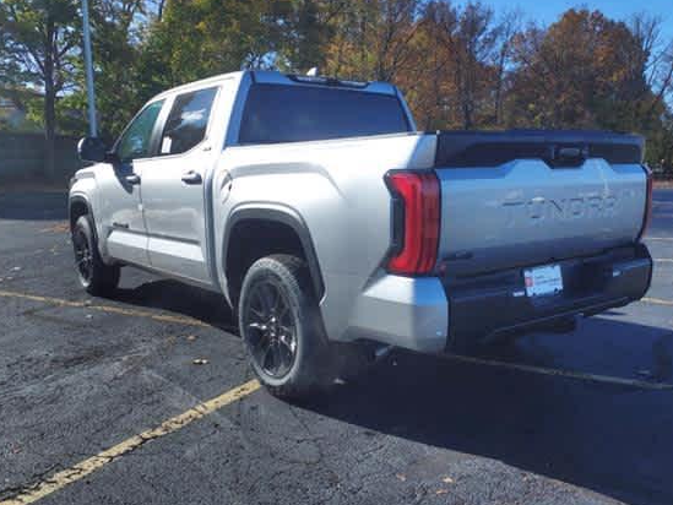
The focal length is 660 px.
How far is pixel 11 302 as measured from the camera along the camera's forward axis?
668cm

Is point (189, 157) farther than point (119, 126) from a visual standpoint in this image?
No

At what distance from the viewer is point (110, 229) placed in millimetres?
6131

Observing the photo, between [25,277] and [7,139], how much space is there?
72.1 feet

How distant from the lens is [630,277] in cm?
393

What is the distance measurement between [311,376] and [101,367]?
1.78 meters

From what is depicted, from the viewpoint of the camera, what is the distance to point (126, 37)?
88.6 feet

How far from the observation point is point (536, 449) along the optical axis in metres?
3.32

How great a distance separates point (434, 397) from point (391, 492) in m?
1.16

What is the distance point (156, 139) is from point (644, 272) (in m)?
3.79

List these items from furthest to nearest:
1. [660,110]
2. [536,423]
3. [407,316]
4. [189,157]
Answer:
1. [660,110]
2. [189,157]
3. [536,423]
4. [407,316]

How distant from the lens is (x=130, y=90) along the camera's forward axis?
2756 cm

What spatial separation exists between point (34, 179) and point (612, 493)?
2858 cm

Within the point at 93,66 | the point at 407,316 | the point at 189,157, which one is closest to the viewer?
the point at 407,316

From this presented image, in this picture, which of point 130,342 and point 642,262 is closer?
point 642,262

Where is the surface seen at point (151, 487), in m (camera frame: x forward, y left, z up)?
(3.02, 0.84, -1.06)

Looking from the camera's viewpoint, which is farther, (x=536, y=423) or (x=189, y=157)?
(x=189, y=157)

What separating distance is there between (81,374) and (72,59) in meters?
24.2

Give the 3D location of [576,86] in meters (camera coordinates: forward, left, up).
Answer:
(43.65, -15.99, 11.05)

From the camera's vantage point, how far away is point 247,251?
435 centimetres

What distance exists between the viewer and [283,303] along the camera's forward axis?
3.88 meters

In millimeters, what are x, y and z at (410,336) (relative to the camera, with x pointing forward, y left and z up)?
(3044, -340, -388)

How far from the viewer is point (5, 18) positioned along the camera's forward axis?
947 inches
